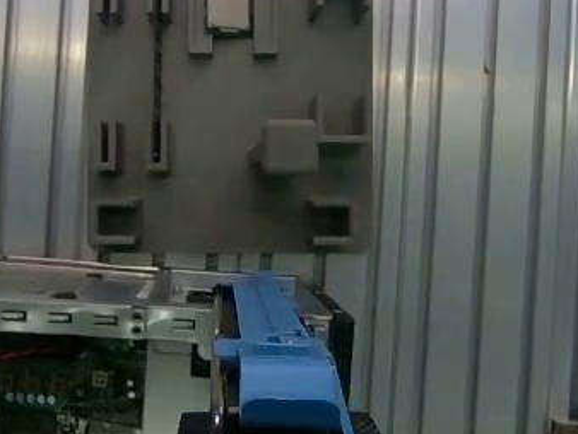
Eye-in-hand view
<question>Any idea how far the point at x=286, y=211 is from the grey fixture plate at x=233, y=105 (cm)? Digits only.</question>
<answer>8.6</answer>
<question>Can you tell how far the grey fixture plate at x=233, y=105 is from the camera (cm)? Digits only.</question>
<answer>49.0</answer>
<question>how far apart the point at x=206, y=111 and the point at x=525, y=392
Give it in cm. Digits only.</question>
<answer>31.8</answer>
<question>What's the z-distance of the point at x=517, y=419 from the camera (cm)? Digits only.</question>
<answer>52.8</answer>
